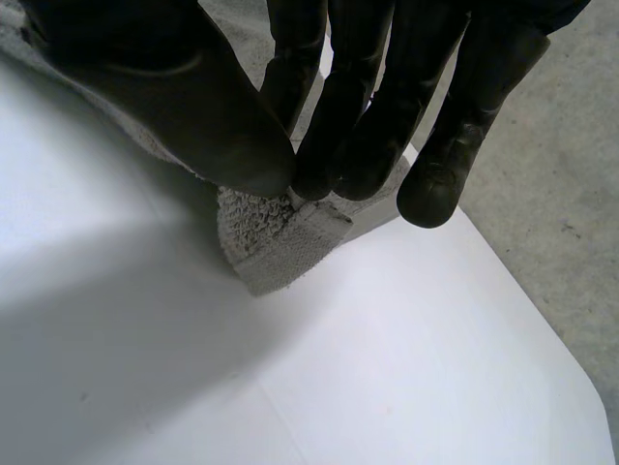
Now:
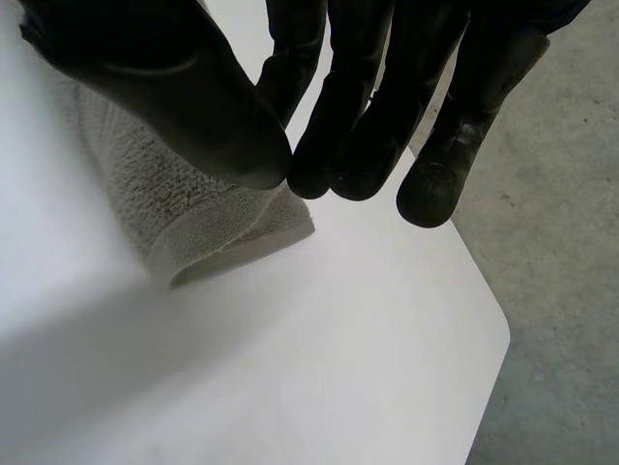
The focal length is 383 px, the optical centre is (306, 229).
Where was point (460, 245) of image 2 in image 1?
[519, 291]
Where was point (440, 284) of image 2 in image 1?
[521, 344]
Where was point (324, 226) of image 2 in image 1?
[388, 281]
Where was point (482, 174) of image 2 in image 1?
[534, 204]
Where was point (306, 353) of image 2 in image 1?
out of view
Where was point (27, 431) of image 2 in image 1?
out of view
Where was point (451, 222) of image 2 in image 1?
[502, 264]
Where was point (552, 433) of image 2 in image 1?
out of view
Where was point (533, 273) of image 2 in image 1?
[617, 318]
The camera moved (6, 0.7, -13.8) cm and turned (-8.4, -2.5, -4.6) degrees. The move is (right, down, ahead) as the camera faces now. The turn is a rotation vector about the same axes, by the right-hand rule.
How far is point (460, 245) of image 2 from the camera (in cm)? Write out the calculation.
In image 1: (519, 291)
Lens distortion: small
Without the rotation = (519, 291) rotated by (8.4, 2.5, 4.6) degrees = (534, 253)
Shift in x = 534 - 460 = 74 px
Pixels from centre = 534 - 306 = 228 px
Depth = (focal length · move right - pixels from centre · move ahead) / shift = (383 · 6 - 228 · (-13.8)) / 74 = (2298 - (-3146.4)) / 74 = 5444.4 / 74 = 73.6 cm
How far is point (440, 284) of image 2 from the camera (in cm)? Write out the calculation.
In image 1: (521, 344)
Lens distortion: small
Without the rotation = (521, 344) rotated by (8.4, 2.5, 4.6) degrees = (528, 304)
Shift in x = 528 - 440 = 88 px
Pixels from centre = 528 - 306 = 222 px
Depth = (focal length · move right - pixels from centre · move ahead) / shift = (383 · 6 - 222 · (-13.8)) / 88 = (2298 - (-3063.6)) / 88 = 5361.6 / 88 = 60.9 cm
